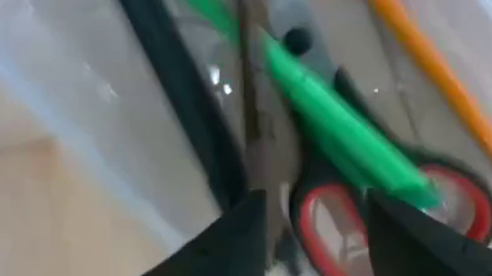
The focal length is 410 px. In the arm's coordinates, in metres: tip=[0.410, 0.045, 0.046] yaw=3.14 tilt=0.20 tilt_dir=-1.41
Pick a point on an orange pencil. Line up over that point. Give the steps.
Orange pencil: pixel (457, 100)
Spot straight below the gripper: (320, 178)
Offset right in the picture ≈ 0.052 m
Offset up in the picture ≈ 0.028 m
Picture right, in the arm's axes = (cos(yaw), sin(yaw)) = (cos(3.14), sin(3.14)) = (-1.000, 0.002)
Picture up, in the arm's axes = (-sin(yaw), cos(yaw)) = (-0.002, -1.000)
Move = offset right · picture right + offset up · picture up = 0.052 · (-1.000, 0.002) + 0.028 · (-0.002, -1.000) = (-0.052, -0.028) m
Goal = tip + move = (0.410, 0.045) + (-0.052, -0.028) = (0.358, 0.017) m
Length of the move = √((-0.052)² + (-0.028)²) = 0.059 m
Lined up before moving (within 0.02 m)? 0.059 ≥ 0.02, so no
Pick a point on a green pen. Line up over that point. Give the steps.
Green pen: pixel (376, 166)
Spot straight below the gripper: (320, 178)
Offset right in the picture ≈ 0.017 m
Offset up in the picture ≈ 0.008 m
Picture right, in the arm's axes = (cos(yaw), sin(yaw)) = (cos(3.14), sin(3.14)) = (-1.000, 0.002)
Picture up, in the arm's axes = (-sin(yaw), cos(yaw)) = (-0.002, -1.000)
Move = offset right · picture right + offset up · picture up = 0.017 · (-1.000, 0.002) + 0.008 · (-0.002, -1.000) = (-0.017, -0.008) m
Goal = tip + move = (0.410, 0.045) + (-0.017, -0.008) = (0.393, 0.037) m
Length of the move = √((-0.017)² + (-0.008)²) = 0.019 m
Lined up before moving (within 0.02 m)? 0.019 < 0.02, so yes
